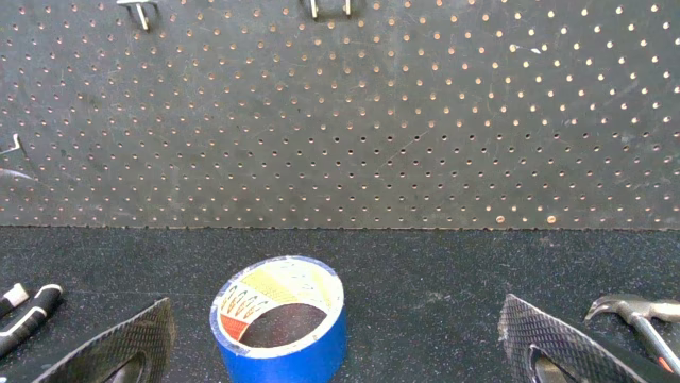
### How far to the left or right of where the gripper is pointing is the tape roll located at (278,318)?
left: 52 mm

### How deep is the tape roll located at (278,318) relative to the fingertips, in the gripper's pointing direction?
132 mm

